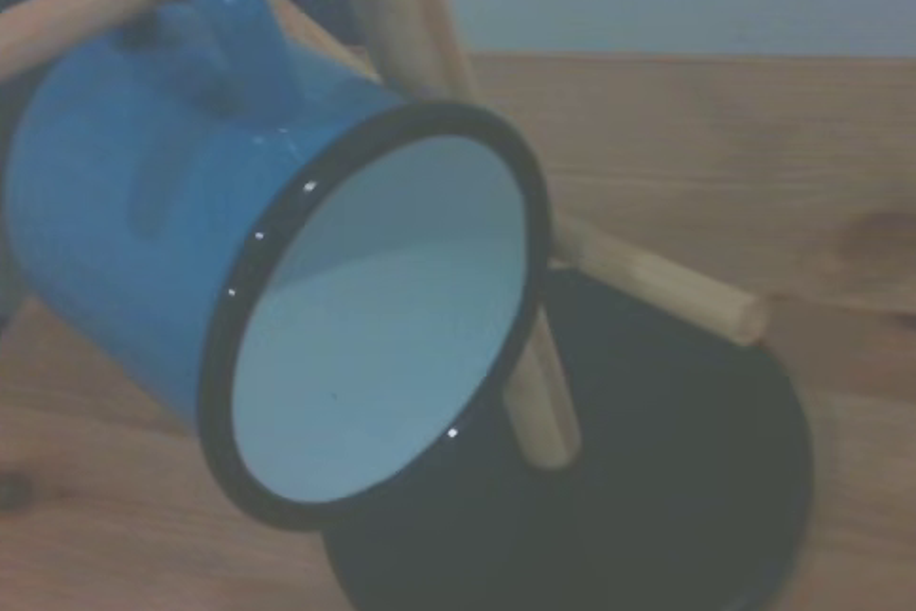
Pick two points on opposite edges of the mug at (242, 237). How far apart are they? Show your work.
True span: about 7.3 cm
Edge pixels: (147, 388), (348, 70)
Span in the image = sqrt((348 - 147)^2 + (388 - 70)^2) = 376 px
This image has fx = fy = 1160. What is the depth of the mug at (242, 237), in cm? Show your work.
Distance from the camera = focal length * true span / span in the image = 1160 * 7.3 / 376 = 22.5 cm
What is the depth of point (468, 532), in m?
0.35
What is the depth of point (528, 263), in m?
0.26
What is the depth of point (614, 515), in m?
0.35
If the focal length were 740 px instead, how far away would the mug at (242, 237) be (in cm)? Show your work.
Distance from the camera = focal length * true span / span in the image = 740 * 7.3 / 376 = 14.4 cm
